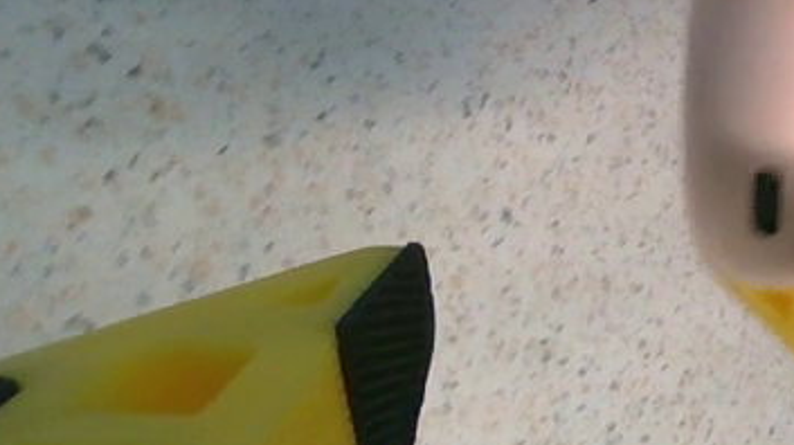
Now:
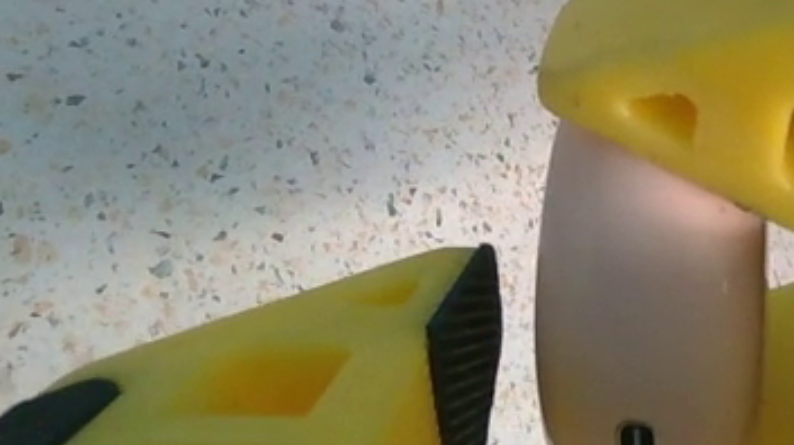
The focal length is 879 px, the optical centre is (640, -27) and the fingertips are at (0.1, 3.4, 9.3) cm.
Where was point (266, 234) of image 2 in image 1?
[360, 120]
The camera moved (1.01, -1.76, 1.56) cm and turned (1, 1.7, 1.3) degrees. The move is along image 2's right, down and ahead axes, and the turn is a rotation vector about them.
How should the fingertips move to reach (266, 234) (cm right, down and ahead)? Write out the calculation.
Same point in image 1: (360, 120)
Lens distortion: small
With the camera's turn undone = (360, 120) rotated by (-1, -1.7, -1.3) degrees = (334, 144)
Parallax in y = 144 - 234 = -90 px
Pixels from centre = 144 - (-27) = 171 px
Depth = (focal length × move down - pixels from centre × move ahead) / parallax = (879 × (-1.76) - 171 × 1.56) / (-90) = (-1547.04 - 266.76) / (-90) = -1813.8 / (-90) = 20.2 cm
Right of the camera = (x - centre x) × depth / focal length = (266 - 640) × 20.2 / 879 = -8.6 cm
Down from the camera = (y - centre y) × depth / focal length = (234 - (-27)) × 20.2 / 879 = 6.0 cm
From the fingertips = (right, down, depth) - fingertips = (-8.6, 6.0, 20.2) - (0.1, 3.4, 9.3) = (-8.7, 2.6, 10.9) cm
If I closed now, would that point be between the fingertips? no
